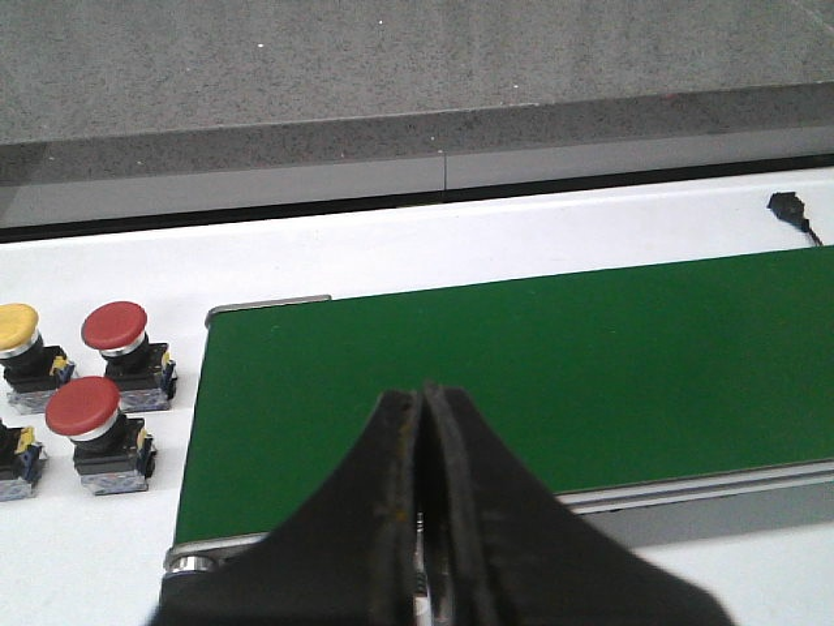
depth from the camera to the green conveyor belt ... 359 mm
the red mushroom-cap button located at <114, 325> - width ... 37 mm
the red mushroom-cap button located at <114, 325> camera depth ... 393 mm
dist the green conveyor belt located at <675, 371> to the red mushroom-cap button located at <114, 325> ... 332 mm
